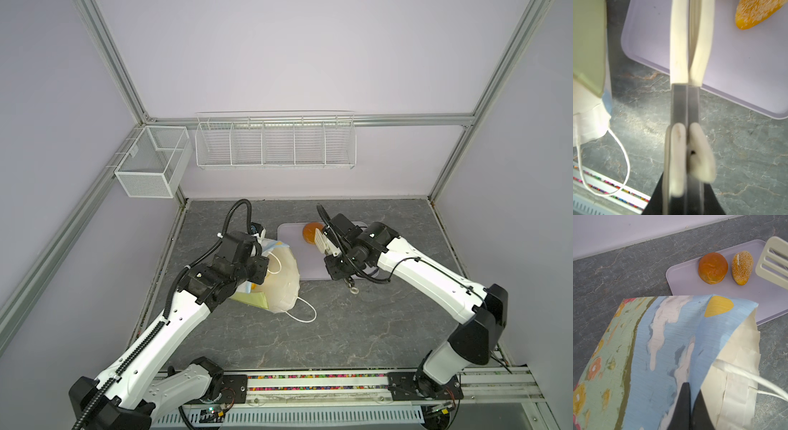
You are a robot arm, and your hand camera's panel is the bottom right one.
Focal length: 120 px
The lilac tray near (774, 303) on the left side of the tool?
no
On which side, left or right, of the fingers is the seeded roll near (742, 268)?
right
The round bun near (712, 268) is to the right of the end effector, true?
yes
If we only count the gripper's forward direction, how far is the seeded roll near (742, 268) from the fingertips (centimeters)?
about 32.3 cm
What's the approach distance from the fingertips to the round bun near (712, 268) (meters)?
about 0.323 m
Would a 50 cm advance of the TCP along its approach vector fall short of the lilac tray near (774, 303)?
no
